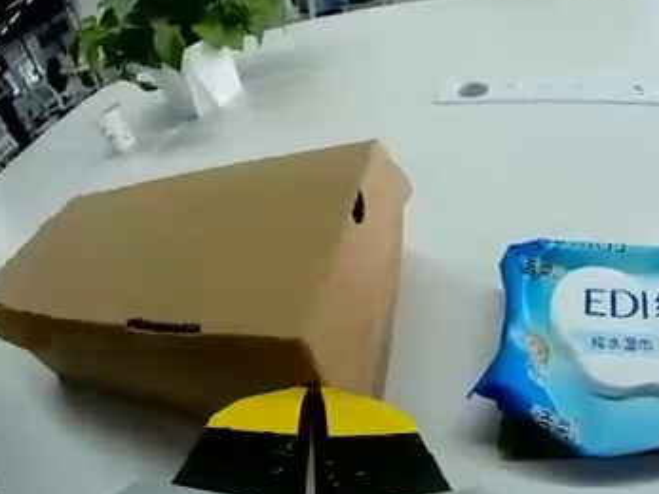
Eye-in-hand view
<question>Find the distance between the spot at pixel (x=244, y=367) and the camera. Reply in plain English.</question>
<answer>I'd estimate 5.6 in.</answer>
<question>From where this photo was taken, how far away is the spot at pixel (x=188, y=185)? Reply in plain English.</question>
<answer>I'd estimate 9.2 in.</answer>
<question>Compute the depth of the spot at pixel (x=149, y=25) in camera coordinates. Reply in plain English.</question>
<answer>Roughly 19.7 in from the viewpoint.</answer>
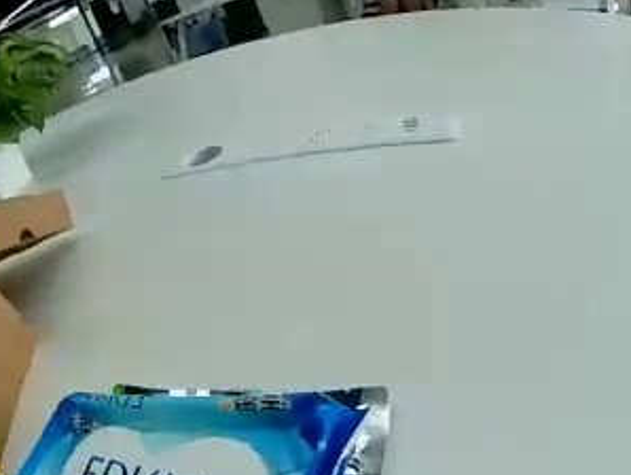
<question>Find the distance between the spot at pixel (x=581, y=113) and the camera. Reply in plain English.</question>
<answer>I'd estimate 14.2 in.</answer>
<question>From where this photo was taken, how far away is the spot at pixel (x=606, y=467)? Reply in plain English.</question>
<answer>I'd estimate 5.3 in.</answer>
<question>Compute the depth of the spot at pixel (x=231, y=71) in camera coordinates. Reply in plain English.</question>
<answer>Roughly 30.2 in from the viewpoint.</answer>
